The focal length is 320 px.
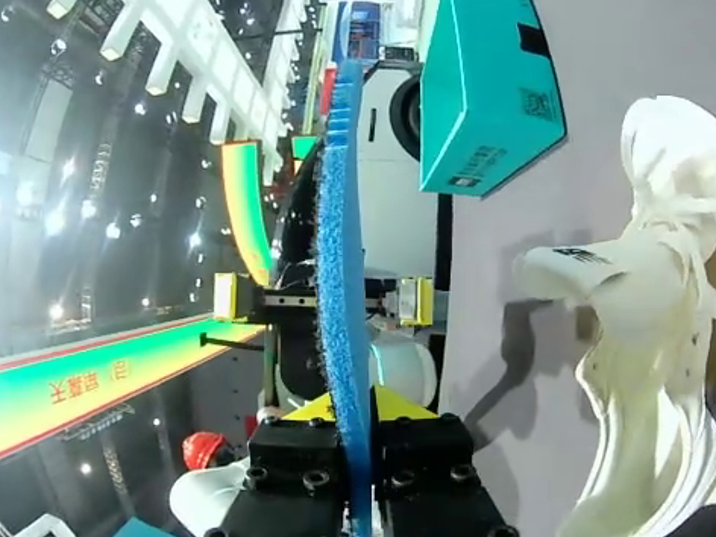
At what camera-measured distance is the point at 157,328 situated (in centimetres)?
530.7

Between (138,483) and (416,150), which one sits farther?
(138,483)

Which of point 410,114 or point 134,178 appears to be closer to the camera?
point 410,114

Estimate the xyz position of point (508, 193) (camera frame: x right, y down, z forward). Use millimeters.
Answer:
(266, -133, 514)

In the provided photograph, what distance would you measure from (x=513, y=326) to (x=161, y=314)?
659.8 cm

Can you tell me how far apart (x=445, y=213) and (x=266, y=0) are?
7.653 m

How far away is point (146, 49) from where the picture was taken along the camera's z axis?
4032mm

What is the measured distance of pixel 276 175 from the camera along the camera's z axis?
21.199ft

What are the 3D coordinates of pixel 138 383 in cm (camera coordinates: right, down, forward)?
(-413.5, 214.9, 475.6)

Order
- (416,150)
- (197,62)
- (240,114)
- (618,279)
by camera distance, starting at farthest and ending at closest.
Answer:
(240,114) → (197,62) → (416,150) → (618,279)

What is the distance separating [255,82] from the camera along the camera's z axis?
646.2 centimetres

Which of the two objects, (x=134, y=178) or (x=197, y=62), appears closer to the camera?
(x=134, y=178)

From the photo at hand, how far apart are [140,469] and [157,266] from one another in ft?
13.623

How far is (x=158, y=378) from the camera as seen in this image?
17.095 ft

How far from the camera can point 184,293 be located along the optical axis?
6.054m

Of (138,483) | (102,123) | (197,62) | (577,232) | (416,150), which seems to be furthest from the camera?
(197,62)

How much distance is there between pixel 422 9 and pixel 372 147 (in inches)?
154.34

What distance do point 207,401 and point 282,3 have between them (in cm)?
971.0

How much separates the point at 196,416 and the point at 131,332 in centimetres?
249.4

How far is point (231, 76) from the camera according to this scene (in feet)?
20.236

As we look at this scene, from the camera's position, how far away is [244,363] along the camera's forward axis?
6.104m

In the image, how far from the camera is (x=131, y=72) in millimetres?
3924

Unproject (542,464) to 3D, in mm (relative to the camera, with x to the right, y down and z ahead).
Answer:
(238, 254, 307)
